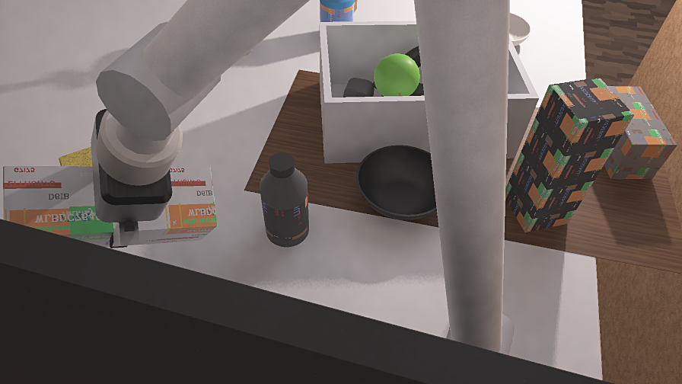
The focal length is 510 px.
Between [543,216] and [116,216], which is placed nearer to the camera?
[116,216]

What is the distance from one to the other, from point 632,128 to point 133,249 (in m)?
0.72

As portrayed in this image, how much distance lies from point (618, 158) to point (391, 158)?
33.7 centimetres

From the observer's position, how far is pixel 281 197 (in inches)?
23.99

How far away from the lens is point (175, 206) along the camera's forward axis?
0.53 meters

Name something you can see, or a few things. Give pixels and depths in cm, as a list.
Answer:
- bowl [398, 182]: 75.7 cm
- bottle [285, 202]: 61.1 cm
- box [565, 152]: 58.9 cm

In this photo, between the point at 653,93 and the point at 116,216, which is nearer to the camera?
the point at 116,216

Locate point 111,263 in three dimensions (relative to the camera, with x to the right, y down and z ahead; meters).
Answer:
(-0.100, 0.031, 0.223)

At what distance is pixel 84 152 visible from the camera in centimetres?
75.1

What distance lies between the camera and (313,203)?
2.403ft

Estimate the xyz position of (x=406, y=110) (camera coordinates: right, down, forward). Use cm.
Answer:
(9.1, -11.4, 71.1)

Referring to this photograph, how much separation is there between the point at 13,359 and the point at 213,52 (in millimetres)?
265

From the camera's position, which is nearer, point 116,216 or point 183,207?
point 116,216

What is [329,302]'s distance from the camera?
0.63 metres

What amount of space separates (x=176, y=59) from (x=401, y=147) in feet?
1.65

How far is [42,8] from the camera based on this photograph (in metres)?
1.05

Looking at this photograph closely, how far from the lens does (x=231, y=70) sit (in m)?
0.93

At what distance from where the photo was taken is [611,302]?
115.1 centimetres
